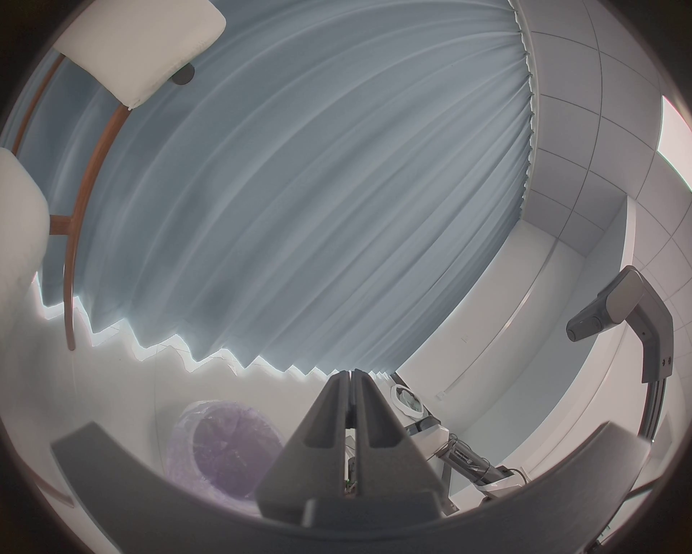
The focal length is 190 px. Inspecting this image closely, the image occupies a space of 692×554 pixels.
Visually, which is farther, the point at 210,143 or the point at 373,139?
the point at 373,139

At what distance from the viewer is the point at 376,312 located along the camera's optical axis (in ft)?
3.361

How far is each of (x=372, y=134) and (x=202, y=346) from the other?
921 mm

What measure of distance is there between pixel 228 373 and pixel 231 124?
2.992 feet

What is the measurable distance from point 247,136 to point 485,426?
268.4 centimetres

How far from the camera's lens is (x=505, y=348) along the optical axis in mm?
1492

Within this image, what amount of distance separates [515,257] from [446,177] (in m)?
1.785

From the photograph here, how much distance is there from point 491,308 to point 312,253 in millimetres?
2030

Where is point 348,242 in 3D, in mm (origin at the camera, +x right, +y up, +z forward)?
(9, 131, 697)

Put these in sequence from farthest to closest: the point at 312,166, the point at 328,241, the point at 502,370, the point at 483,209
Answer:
the point at 502,370 > the point at 483,209 > the point at 328,241 > the point at 312,166

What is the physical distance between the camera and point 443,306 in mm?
1582

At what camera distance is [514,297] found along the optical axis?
1582 mm

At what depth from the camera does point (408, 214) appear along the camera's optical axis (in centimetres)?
73.6

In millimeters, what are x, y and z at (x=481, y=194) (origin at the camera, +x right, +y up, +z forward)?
(841, 514, 935)

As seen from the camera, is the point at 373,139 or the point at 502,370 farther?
the point at 502,370

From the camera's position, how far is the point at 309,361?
1026 mm

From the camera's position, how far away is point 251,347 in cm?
78.0

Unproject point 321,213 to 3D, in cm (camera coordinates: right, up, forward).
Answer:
(-7.3, 19.2, 54.0)

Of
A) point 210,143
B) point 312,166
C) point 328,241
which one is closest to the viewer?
point 210,143

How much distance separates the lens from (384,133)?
19.05 inches

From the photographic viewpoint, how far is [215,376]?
0.625m

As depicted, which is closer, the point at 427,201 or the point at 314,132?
the point at 314,132

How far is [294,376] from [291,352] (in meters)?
0.205
